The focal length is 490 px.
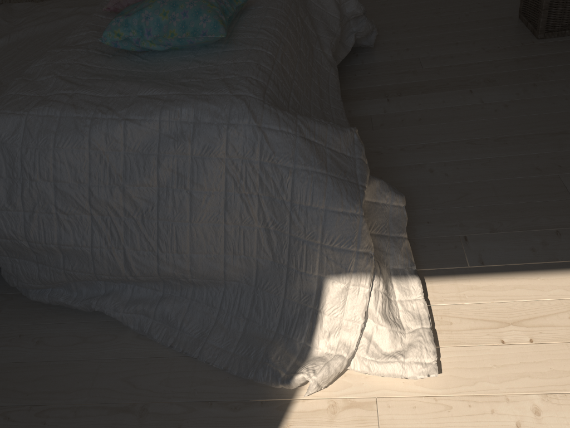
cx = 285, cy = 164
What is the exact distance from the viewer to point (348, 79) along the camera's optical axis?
217cm

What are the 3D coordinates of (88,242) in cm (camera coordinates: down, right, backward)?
(19, -48, -119)

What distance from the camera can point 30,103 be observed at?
3.92 feet

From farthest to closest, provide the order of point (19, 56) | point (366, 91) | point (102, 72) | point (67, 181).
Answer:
point (366, 91)
point (19, 56)
point (102, 72)
point (67, 181)

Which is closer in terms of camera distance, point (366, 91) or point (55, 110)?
point (55, 110)

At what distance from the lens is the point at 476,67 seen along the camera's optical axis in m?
2.08

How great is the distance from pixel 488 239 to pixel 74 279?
3.58ft

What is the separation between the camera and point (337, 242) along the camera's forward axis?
1078 mm

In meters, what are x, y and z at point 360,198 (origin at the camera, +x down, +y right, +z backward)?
(0.08, 0.17, -1.10)

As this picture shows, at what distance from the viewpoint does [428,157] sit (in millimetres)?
1649

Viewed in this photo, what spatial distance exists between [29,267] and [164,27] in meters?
0.73

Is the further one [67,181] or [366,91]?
[366,91]

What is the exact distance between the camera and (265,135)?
1101 mm

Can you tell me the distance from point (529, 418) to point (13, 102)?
1.33m

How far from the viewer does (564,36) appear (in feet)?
7.12

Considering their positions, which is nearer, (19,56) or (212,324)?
(212,324)

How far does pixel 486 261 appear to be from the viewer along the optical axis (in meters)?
1.27

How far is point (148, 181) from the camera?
3.77 ft

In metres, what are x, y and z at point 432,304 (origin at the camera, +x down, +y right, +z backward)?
(0.34, 0.36, -1.20)

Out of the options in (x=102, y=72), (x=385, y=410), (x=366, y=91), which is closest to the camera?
(x=385, y=410)

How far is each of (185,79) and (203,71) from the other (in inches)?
2.1

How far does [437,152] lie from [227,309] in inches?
34.8

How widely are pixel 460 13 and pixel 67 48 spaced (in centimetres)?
196
